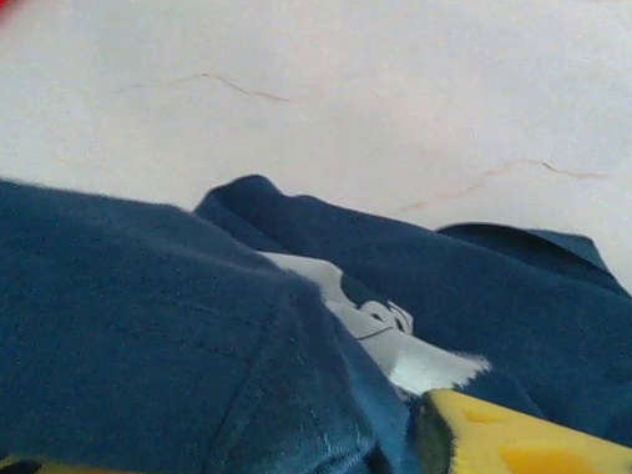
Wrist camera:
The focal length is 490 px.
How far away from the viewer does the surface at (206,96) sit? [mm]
about 363 millimeters
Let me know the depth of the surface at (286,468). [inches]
about 3 inches
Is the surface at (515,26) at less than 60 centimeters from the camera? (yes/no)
yes
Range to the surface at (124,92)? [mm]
about 365 millimeters
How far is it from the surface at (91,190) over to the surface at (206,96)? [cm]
about 11 centimeters
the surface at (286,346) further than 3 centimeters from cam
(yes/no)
yes
